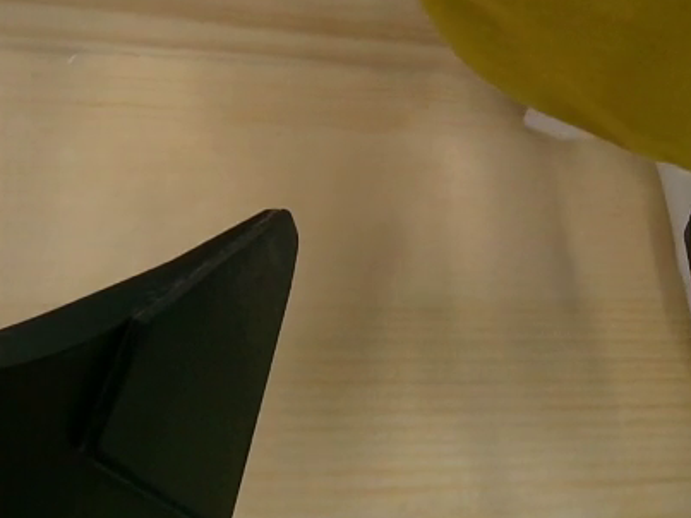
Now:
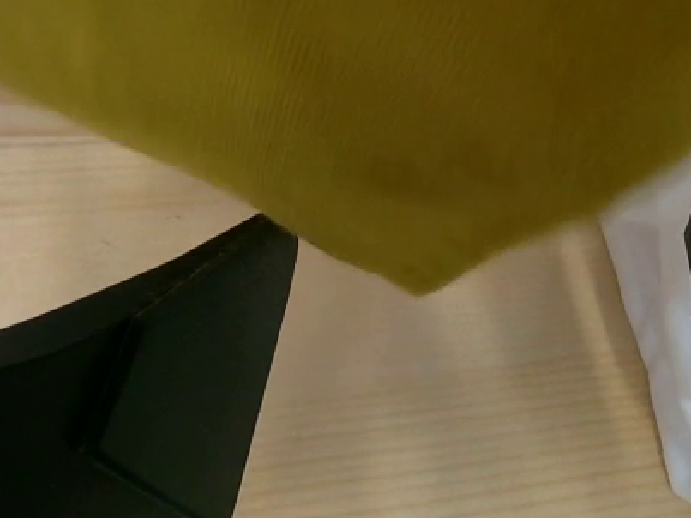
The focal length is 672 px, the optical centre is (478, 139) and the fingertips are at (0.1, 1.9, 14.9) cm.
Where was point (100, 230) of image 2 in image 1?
[215, 140]
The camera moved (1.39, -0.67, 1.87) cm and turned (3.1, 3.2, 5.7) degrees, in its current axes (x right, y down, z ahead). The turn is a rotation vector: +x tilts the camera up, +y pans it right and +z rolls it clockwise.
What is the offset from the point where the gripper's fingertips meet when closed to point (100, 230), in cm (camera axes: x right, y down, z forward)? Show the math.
Same point in image 1: (215, 140)
Lens distortion: small
Without the rotation = (215, 140) rotated by (-3.1, -3.2, -5.7) degrees = (173, 206)
Parallax in x = 173 - 100 = 73 px
Pixels from centre = 173 - 478 = -305 px
Depth = (focal length * move right - pixels from centre * move ahead) / parallax = (672 * 1.39 - (-305) * 1.87) / 73 = (934.08 - (-570.35)) / 73 = 1504.43 / 73 = 20.6 cm
Right of the camera: about -11.8 cm
Down from the camera: about 2.8 cm
From the fingertips = (right, down, depth) - fingertips = (-11.8, 2.8, 20.6) - (0.1, 1.9, 14.9) = (-11.9, 0.9, 5.7) cm
Between the fingers? no
